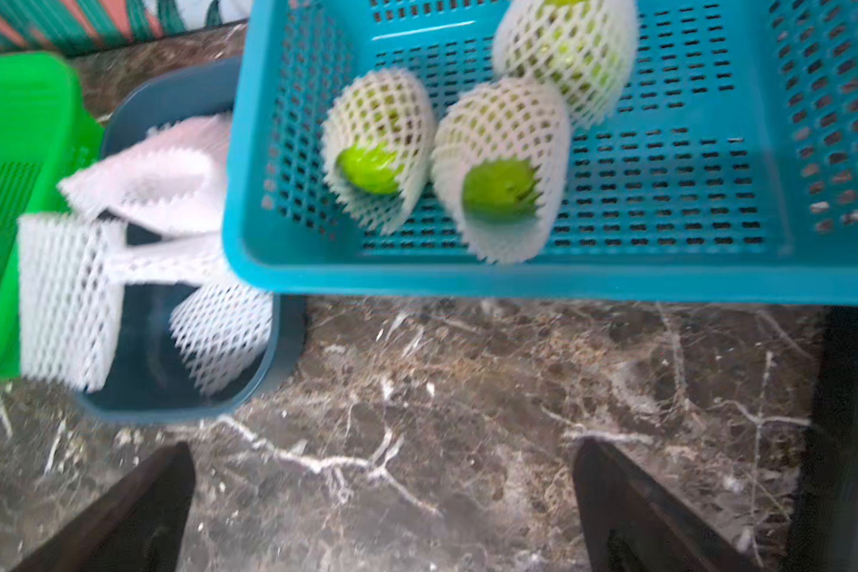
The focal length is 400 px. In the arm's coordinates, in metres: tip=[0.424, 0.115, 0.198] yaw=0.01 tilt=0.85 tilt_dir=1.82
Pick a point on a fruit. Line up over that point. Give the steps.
Fruit: at (501, 184)
Going straight down, the gripper lands at: (450, 426)
Offset right in the picture ≈ 0.041 m
Offset up in the picture ≈ 0.114 m
Picture right, in the arm's axes = (cos(yaw), sin(yaw)) = (cos(0.01), sin(0.01)) = (1.000, 0.010)
Picture up, in the arm's axes = (-sin(yaw), cos(yaw)) = (-0.010, 1.000)
Move = offset right × picture right + offset up × picture up = 0.041 × (1.000, 0.010) + 0.114 × (-0.010, 1.000) = (0.040, 0.114) m
Goal = tip + move = (0.424, 0.115) + (0.040, 0.114) = (0.464, 0.229) m
Distance to move = √(0.040² + 0.114²) = 0.121 m
Lined up already (within 0.02 m)? 0.121 ≥ 0.02, so no
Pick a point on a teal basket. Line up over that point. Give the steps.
Teal basket: at (756, 179)
Going straight down, the gripper lands at: (450, 426)
Offset right in the picture ≈ 0.199 m
Offset up in the picture ≈ 0.138 m
Picture right, in the arm's axes = (cos(yaw), sin(yaw)) = (cos(0.01), sin(0.01)) = (1.000, 0.010)
Picture up, in the arm's axes = (-sin(yaw), cos(yaw)) = (-0.010, 1.000)
Move = offset right × picture right + offset up × picture up = 0.199 × (1.000, 0.010) + 0.138 × (-0.010, 1.000) = (0.198, 0.140) m
Goal = tip + move = (0.424, 0.115) + (0.198, 0.140) = (0.622, 0.255) m
Distance to move = √(0.198² + 0.140²) = 0.242 m
Lined up already (within 0.02 m)? 0.242 ≥ 0.02, so no
